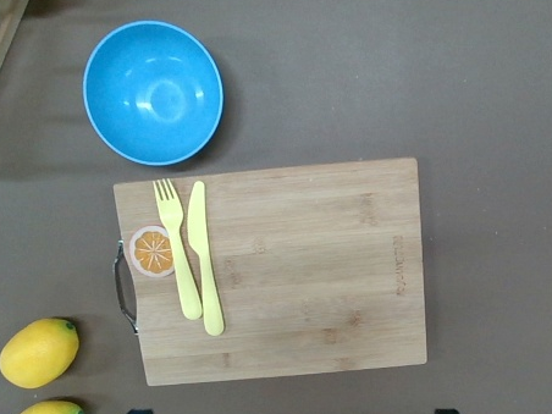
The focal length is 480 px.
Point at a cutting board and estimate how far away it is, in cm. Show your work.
Position in the image: (297, 268)
Edges: (133, 285), (421, 260)
Size in pixels = sqrt((421 - 133)^2 + (285 - 260)^2) = 289 px
Actual size: about 32.3 cm
Depth = focal length * actual size / size in pixels = 480 * 32.3 / 289 = 53.6 cm
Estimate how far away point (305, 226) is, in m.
0.519
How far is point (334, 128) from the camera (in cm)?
51.4
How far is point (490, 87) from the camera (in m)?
0.508
